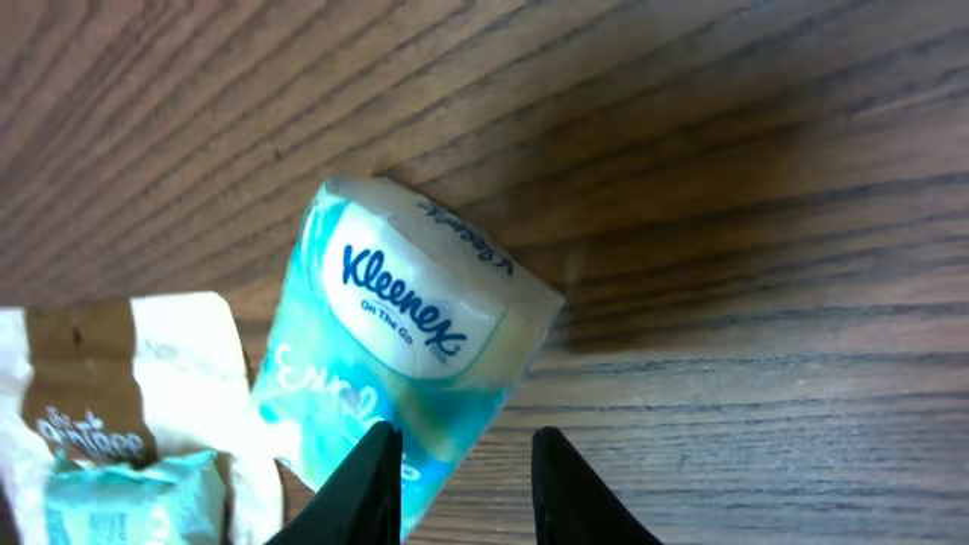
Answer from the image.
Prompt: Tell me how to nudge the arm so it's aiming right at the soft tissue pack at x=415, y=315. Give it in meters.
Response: 0.012 m to the left and 0.025 m up, roughly.

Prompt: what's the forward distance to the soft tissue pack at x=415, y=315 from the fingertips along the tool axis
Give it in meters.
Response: The soft tissue pack at x=415, y=315 is 0.009 m ahead.

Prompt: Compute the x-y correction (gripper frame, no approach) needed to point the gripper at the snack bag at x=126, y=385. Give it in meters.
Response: In the end effector's frame, pointing the fingers straight at the snack bag at x=126, y=385 calls for a shift of 0.122 m to the left and 0.035 m down.

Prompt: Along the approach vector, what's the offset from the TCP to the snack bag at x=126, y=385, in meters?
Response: It's 0.063 m.

